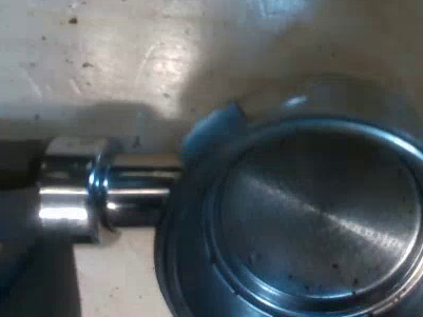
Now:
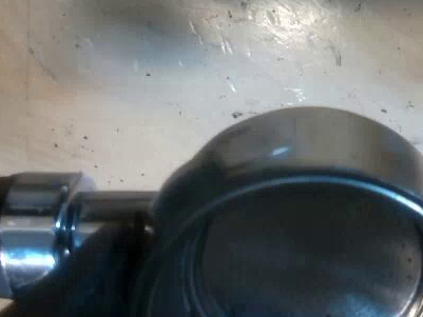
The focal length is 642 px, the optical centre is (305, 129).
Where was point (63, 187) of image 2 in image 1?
moved
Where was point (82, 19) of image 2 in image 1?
out of view
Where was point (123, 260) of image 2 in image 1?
on the gripper
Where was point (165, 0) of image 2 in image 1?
out of view
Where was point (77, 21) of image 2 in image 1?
out of view
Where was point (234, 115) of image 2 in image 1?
hidden
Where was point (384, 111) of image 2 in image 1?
hidden
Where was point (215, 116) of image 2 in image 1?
out of view
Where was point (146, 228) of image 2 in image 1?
on the gripper
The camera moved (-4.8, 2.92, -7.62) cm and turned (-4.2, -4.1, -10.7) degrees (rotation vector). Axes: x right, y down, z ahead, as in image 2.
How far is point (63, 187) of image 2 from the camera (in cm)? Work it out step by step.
In image 1: it moved, so can't triangulate
Estimated depth: about 13.7 cm
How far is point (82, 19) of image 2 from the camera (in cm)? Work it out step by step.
In image 1: out of view, so can't triangulate
Estimated depth: about 26.5 cm
